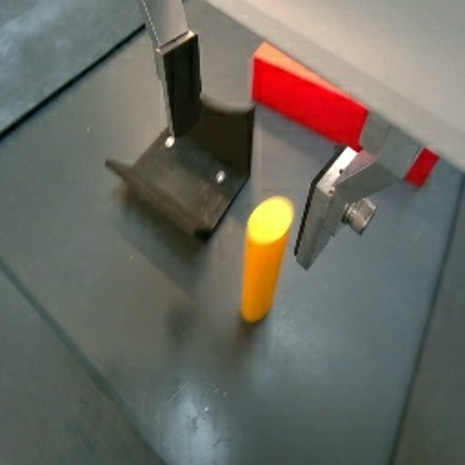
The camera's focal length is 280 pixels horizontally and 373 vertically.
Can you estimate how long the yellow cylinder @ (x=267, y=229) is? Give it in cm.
Estimated 9.9 cm.

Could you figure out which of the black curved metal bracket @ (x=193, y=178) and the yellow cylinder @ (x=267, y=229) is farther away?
The black curved metal bracket is farther.

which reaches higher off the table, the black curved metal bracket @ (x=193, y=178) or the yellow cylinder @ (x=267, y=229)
It's the yellow cylinder.

